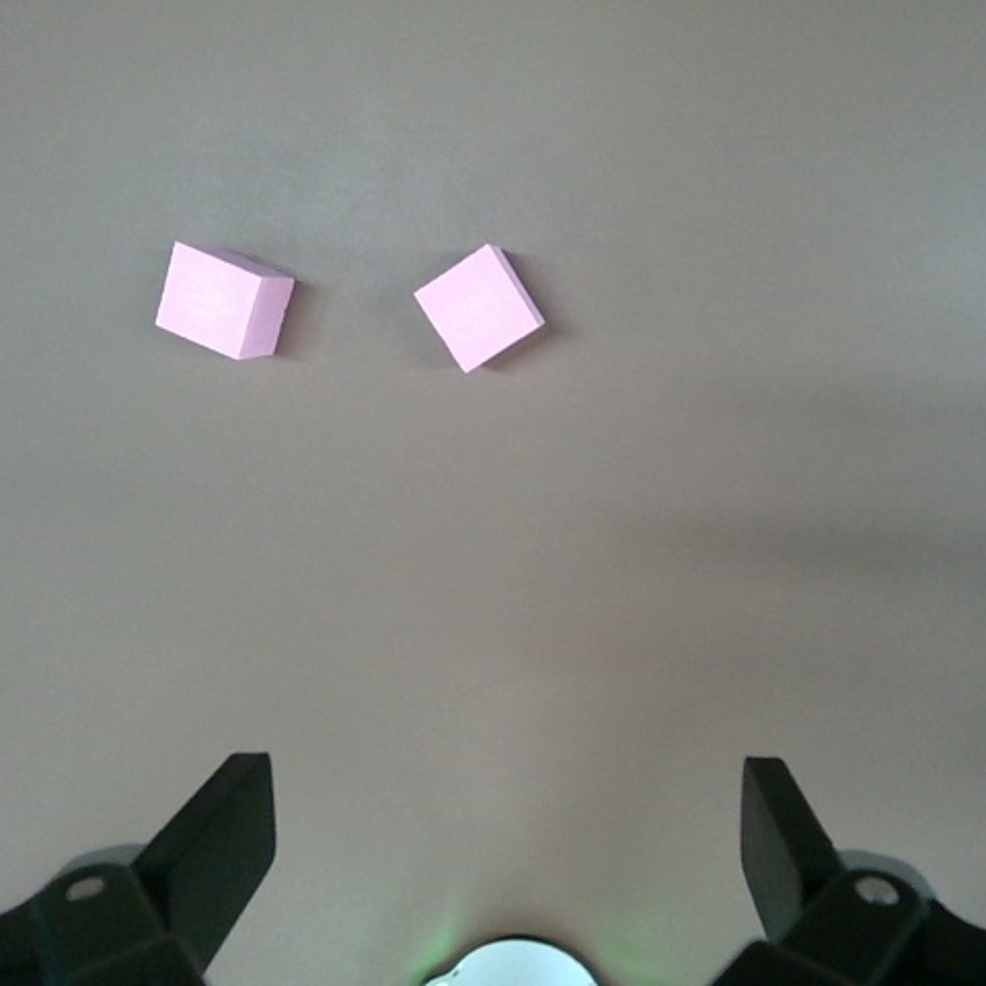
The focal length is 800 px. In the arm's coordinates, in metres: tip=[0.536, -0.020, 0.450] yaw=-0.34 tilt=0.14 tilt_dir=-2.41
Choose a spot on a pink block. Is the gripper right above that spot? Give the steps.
Pink block: at (479, 309)
Spot straight below the gripper: (583, 456)
Error right in the picture ≈ -0.066 m
Error up in the picture ≈ 0.111 m
Picture right, in the arm's axes = (cos(yaw), sin(yaw)) = (cos(-0.34), sin(-0.34)) = (0.943, -0.333)
Picture up, in the arm's axes = (-sin(yaw), cos(yaw)) = (0.333, 0.943)
Move = error right × picture right + error up × picture up = -0.066 × (0.943, -0.333) + 0.111 × (0.333, 0.943) = (-0.025, 0.127) m
Target = tip + move = (0.536, -0.020) + (-0.025, 0.127) = (0.511, 0.107) m
Length of the move = √((-0.025)² + 0.127²) = 0.129 m
Lined up (within 0.02 m)? 0.129 ≥ 0.02, so no
